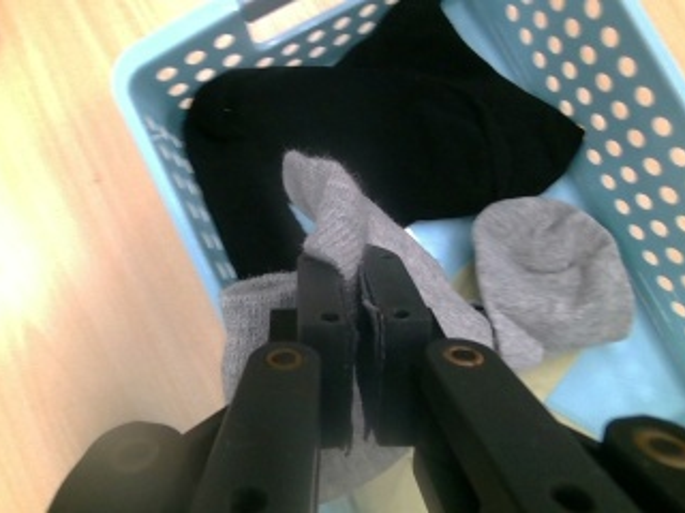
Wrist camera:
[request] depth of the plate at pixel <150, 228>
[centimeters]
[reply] Plate not found
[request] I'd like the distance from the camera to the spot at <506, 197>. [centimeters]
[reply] Approximately 25.8 cm
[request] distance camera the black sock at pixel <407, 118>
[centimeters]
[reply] Approximately 26.0 cm
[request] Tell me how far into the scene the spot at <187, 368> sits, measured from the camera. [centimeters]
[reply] Approximately 26.5 cm
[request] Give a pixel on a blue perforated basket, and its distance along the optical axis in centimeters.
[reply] <170, 129>, 22.4 cm
